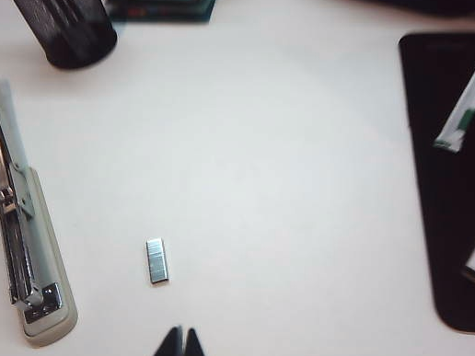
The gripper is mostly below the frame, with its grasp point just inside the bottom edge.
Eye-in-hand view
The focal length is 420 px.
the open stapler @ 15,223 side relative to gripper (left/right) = left
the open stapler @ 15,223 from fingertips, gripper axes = left: 15.5 cm, down: 12.1 cm, forward: 19.4 cm
